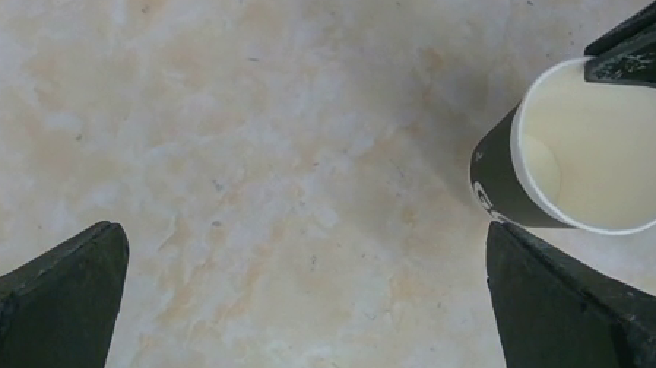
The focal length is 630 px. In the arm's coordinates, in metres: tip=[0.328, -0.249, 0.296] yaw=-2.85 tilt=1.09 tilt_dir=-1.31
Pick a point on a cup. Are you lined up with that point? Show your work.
Cup: at (579, 165)
Where the gripper would land, going straight down: (282, 280)
Gap right in the picture ≈ 0.175 m
Gap up in the picture ≈ 0.064 m
Picture right, in the arm's axes = (cos(yaw), sin(yaw)) = (cos(-2.85), sin(-2.85)) = (-0.958, -0.287)
Picture up, in the arm's axes = (-sin(yaw), cos(yaw)) = (0.287, -0.958)
Move = gap right × picture right + gap up × picture up = 0.175 × (-0.958, -0.287) + 0.064 × (0.287, -0.958) = (-0.149, -0.112) m
Goal = tip + move = (0.328, -0.249) + (-0.149, -0.112) = (0.179, -0.361) m
Length of the move = √((-0.149)² + (-0.112)²) = 0.186 m
Lined up (within 0.02 m)? 0.186 ≥ 0.02, so no
